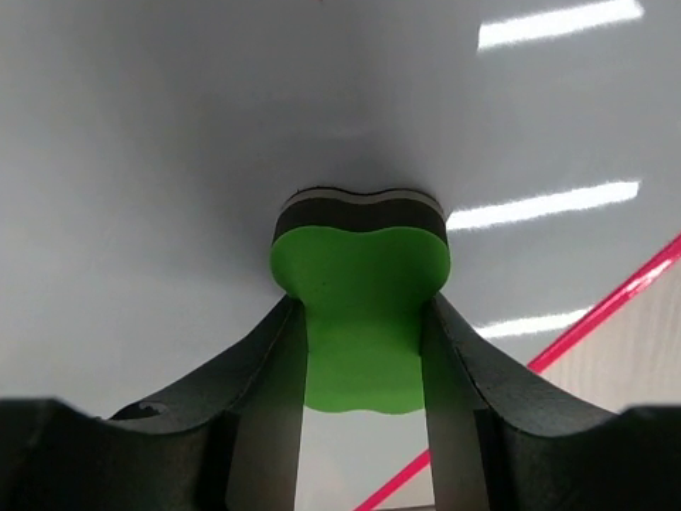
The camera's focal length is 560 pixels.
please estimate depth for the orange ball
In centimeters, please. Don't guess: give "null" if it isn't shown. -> null
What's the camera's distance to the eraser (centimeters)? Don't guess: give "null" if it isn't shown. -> about 13.3 cm
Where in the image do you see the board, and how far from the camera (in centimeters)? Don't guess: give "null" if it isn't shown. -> (129, 101), 12.8 cm
